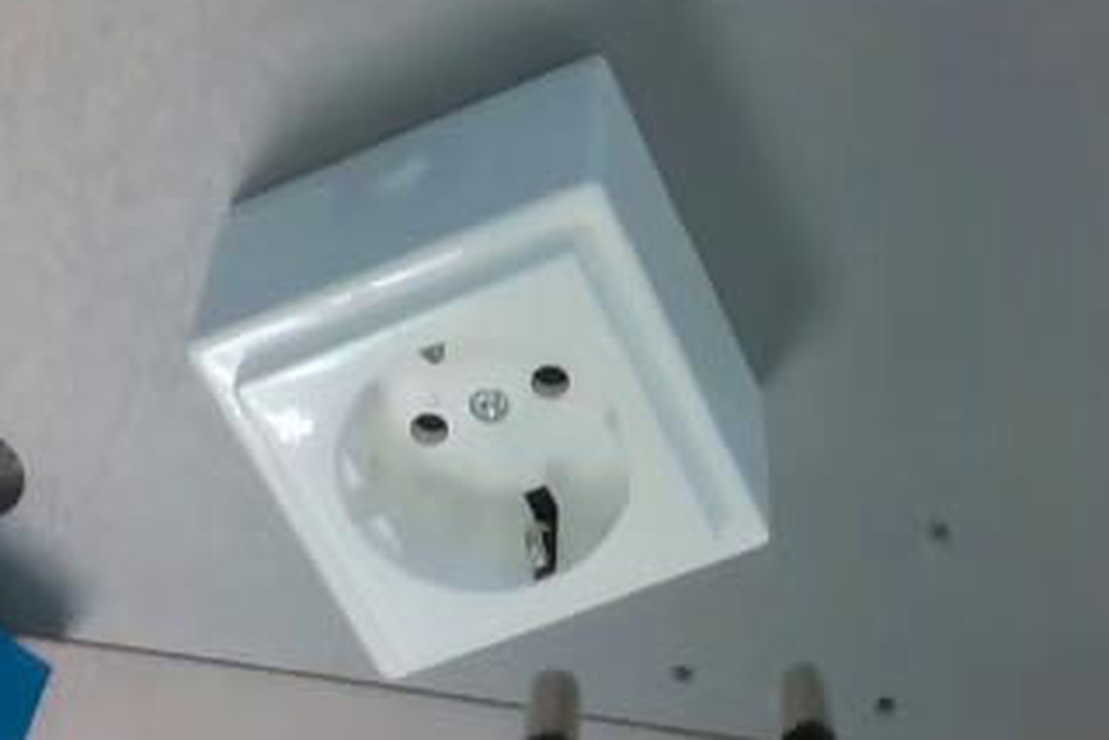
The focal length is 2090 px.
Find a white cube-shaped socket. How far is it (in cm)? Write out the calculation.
Location: (471, 356)
Edges: (382, 148), (575, 613)
Apparent span = √((575 − 382)² + (613 − 148)²) = 503 px
True span ≈ 7.3 cm
Distance = focal length × true span ÷ apparent span = 2090 × 7.3 ÷ 503 = 30.3 cm
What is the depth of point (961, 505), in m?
0.35
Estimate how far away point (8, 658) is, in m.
0.35
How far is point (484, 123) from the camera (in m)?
0.30
